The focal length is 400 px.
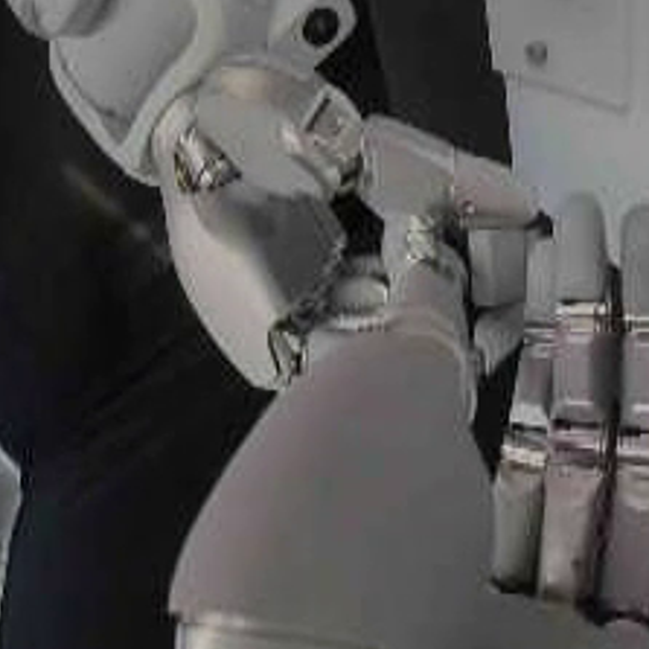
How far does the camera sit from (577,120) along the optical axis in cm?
24.4

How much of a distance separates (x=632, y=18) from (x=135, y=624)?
3.244ft

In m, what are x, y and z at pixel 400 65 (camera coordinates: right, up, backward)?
(0.094, 0.310, -0.549)

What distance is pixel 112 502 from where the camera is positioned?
948mm

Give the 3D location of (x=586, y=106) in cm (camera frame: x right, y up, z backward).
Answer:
(17.6, 13.3, -22.8)

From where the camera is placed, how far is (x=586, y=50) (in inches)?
7.78

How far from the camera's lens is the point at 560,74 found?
231 mm

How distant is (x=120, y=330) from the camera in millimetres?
1299

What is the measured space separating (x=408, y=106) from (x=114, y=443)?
104.1cm

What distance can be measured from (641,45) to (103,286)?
1367 millimetres

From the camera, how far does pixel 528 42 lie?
9.86 inches

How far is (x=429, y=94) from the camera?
1.640 ft

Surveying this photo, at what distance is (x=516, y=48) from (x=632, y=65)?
11.0cm

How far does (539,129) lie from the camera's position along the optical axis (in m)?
0.294

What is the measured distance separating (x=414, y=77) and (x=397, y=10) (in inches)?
3.18

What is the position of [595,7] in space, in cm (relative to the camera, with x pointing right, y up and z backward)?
(14.8, 16.2, -17.5)

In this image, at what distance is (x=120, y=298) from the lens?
4.086 ft
